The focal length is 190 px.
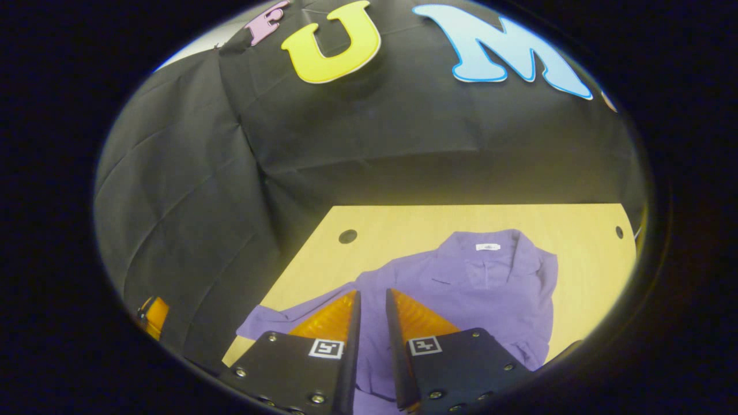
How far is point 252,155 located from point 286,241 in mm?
627

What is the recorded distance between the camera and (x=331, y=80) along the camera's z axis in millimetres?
364

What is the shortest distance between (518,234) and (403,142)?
1.244 feet

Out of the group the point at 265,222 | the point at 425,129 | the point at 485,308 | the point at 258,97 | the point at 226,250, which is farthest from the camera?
the point at 265,222

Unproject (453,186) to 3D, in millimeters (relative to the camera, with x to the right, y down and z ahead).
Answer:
(230, -81, 470)

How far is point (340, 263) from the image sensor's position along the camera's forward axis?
0.456 metres

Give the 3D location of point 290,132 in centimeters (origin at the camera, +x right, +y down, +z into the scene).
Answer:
(-27.8, -31.3, 54.5)

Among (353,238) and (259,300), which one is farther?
(259,300)

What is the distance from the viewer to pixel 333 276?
42.0cm

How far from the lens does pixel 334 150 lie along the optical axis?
0.537 meters

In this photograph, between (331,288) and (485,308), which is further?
(331,288)

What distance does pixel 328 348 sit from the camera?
6.4 centimetres

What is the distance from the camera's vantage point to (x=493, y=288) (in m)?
0.258

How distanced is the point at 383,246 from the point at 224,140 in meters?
0.877

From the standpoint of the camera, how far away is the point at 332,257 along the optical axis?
1.579 feet

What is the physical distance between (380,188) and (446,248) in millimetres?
303

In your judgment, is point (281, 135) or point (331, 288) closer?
point (331, 288)

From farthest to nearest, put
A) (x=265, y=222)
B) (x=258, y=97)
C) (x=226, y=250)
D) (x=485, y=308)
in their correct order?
(x=265, y=222) > (x=226, y=250) > (x=258, y=97) > (x=485, y=308)

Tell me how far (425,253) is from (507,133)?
374 mm

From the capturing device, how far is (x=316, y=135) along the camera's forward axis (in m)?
0.516

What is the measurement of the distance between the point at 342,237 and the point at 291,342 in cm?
48.6

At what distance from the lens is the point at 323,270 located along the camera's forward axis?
450mm

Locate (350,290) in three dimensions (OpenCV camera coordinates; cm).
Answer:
(-4.2, 19.0, 36.4)
